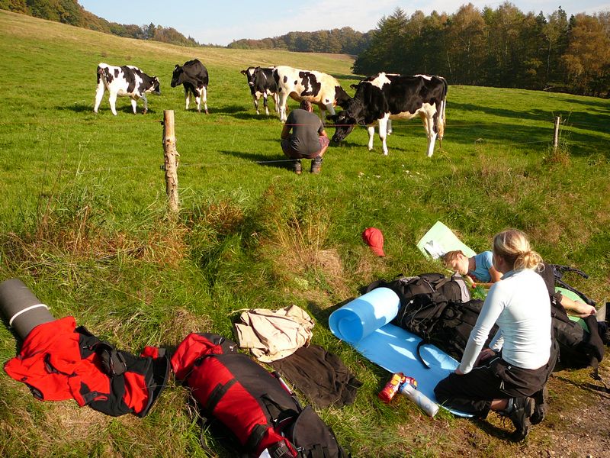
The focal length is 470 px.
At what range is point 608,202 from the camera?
404 inches

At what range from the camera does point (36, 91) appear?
58.1 ft

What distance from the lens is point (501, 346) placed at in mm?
4535

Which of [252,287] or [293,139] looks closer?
[252,287]

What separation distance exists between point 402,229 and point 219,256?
3.30 m

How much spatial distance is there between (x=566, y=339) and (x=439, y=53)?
210 feet

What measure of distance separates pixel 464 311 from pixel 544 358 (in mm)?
1428

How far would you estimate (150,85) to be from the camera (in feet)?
56.2

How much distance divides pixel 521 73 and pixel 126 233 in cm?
5792

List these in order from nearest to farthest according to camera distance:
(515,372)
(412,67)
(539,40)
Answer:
1. (515,372)
2. (539,40)
3. (412,67)

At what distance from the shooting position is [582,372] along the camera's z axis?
531 centimetres

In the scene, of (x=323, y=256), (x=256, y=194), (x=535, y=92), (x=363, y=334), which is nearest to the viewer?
(x=363, y=334)

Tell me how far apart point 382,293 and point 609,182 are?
855 cm

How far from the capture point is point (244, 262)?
5.76 m

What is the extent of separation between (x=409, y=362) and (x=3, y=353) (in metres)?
3.82

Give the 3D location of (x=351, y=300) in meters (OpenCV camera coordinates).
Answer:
(0.59, 0.92, 6.06)

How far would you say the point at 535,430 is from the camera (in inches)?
172

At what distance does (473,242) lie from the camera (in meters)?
8.20

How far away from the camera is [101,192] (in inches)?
226

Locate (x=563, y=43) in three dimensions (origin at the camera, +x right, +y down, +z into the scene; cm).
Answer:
(2783, -2002, 5091)

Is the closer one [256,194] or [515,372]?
[515,372]

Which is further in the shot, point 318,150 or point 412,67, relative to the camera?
point 412,67

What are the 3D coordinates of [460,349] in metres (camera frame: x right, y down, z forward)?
(1.70, 1.32, 5.18)
